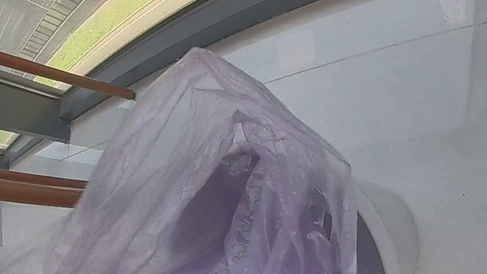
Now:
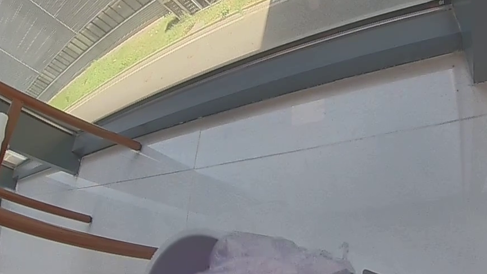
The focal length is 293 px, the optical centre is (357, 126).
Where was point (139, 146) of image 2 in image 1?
[132, 94]
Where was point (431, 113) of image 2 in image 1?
[471, 13]
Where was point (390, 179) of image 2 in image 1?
[434, 85]
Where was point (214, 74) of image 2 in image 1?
out of view
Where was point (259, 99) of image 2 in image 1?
[267, 18]
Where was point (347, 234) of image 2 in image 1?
[391, 151]
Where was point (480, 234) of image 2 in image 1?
out of view
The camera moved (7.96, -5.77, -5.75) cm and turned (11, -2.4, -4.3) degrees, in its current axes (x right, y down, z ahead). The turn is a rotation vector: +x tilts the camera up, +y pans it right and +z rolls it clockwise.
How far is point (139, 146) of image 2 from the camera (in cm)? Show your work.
In image 1: (132, 94)
Lens distortion: too large to triangulate
Depth ≈ 74.4 cm
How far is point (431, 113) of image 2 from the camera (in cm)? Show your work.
In image 1: (471, 13)
Lens distortion: too large to triangulate
Depth ≈ 50.5 cm
